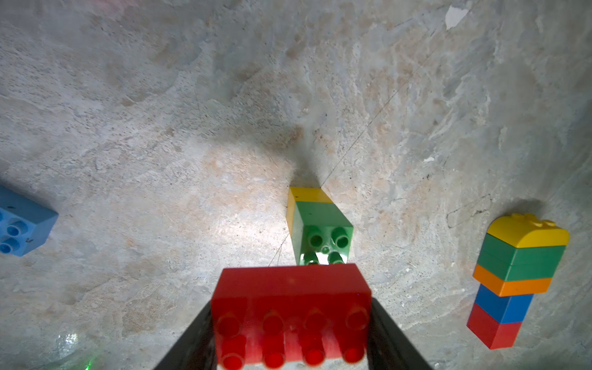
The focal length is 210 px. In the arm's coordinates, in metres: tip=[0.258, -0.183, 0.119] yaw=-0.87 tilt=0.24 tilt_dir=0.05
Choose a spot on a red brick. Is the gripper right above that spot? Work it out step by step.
Red brick: at (289, 284)
Spot straight below the gripper: (292, 306)
Offset right in the image ≈ -0.001 m
Offset up in the image ≈ 0.014 m
Image right, in the arm's axes = (cos(yaw), sin(yaw)) = (cos(-0.87), sin(-0.87)) = (0.645, -0.764)
Image up, in the arm's axes = (-sin(yaw), cos(yaw)) = (0.764, 0.645)
Move = offset right × image right + offset up × image up = -0.001 × (0.645, -0.764) + 0.014 × (0.764, 0.645) = (0.010, 0.010) m
New position = tip + move = (0.258, -0.183) + (0.010, 0.010) = (0.268, -0.173) m
Distance to move = √(0.010² + 0.010²) = 0.014 m
Lined up (within 0.02 m)? 0.014 < 0.02, so yes
